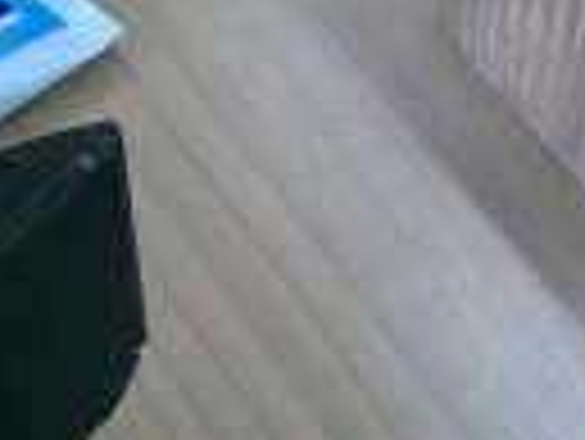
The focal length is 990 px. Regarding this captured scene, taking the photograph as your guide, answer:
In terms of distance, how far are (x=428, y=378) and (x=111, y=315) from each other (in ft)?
0.417

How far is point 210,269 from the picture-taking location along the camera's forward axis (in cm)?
22.0

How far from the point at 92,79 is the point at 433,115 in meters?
0.079

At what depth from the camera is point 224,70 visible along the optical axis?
23.9 centimetres

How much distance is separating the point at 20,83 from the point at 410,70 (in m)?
0.085

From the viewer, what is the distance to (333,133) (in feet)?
0.751

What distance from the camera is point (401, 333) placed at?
21.0cm

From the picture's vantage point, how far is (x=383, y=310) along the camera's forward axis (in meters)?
0.212

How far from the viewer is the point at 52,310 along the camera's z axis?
3.15 inches

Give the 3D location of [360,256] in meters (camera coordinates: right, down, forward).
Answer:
(0.015, 0.008, 0.217)

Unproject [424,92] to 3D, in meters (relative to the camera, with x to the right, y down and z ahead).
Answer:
(0.031, -0.030, 0.230)

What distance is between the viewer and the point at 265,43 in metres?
0.240

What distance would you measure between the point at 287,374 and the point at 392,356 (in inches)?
0.83

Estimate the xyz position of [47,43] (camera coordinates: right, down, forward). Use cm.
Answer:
(-5.2, -4.0, 23.2)

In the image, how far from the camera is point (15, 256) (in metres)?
0.076

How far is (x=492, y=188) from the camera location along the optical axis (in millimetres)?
220

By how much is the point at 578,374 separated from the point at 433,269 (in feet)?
0.124

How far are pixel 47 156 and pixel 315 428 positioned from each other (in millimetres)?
130
